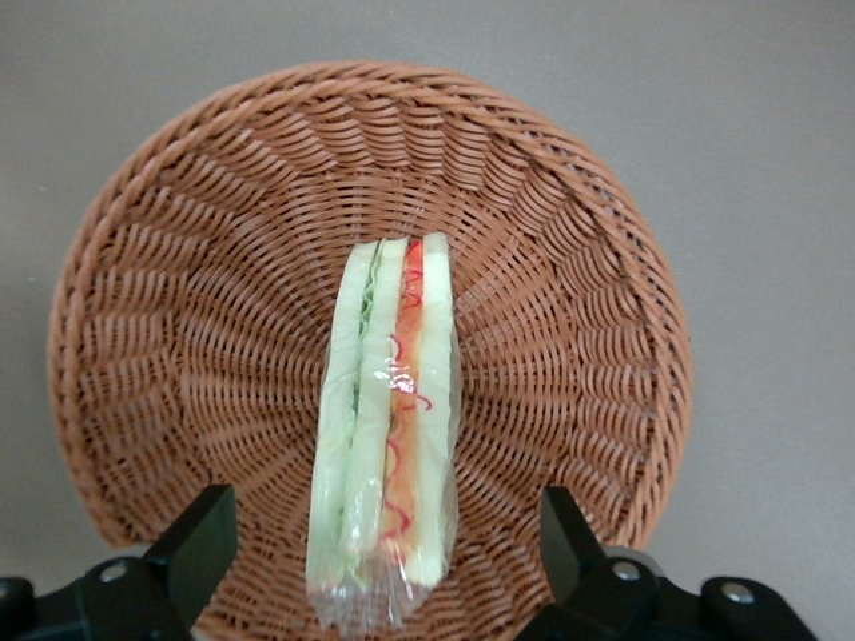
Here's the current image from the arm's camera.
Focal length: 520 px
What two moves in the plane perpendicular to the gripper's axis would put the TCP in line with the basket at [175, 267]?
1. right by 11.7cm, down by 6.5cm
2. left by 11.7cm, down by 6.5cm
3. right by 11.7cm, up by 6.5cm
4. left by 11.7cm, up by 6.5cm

4

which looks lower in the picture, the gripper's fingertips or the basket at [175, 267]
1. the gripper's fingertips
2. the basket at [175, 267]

1

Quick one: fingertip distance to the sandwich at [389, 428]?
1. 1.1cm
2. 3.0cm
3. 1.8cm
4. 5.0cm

2

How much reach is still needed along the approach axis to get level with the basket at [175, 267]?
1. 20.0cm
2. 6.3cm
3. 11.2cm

3

